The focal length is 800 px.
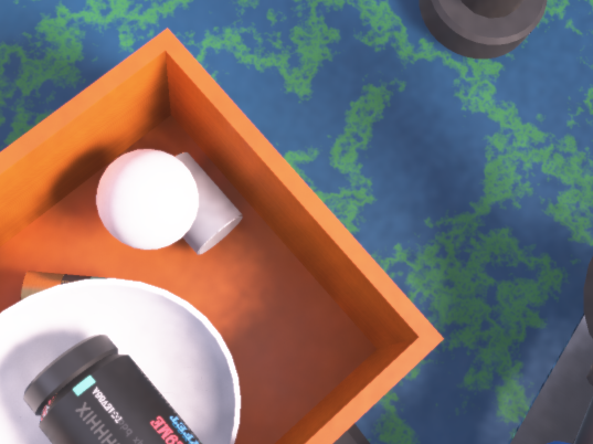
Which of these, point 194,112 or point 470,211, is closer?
point 194,112

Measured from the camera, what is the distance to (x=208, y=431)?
0.508 m

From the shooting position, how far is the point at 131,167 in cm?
50.6

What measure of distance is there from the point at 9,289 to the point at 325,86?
287 millimetres

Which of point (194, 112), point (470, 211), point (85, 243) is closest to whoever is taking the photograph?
point (194, 112)

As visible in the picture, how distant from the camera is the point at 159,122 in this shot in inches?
24.13

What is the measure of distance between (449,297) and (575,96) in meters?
0.205

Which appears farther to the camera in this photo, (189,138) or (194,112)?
(189,138)

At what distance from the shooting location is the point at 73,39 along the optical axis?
626mm

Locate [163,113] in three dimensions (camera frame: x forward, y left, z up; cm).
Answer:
(60.3, 10.0, 8.2)

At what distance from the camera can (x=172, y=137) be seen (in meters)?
0.615

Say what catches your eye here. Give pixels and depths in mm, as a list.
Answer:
- ball (147, 199): 500 mm
- jar (117, 427): 427 mm
- bowl (31, 335): 471 mm

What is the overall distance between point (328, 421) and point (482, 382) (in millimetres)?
183

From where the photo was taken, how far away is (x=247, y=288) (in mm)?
597

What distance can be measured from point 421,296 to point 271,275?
0.117m

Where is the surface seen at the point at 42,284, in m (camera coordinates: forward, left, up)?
(0.548, 0.175, -0.043)

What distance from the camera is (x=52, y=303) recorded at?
457 millimetres

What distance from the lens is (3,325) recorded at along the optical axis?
443 mm
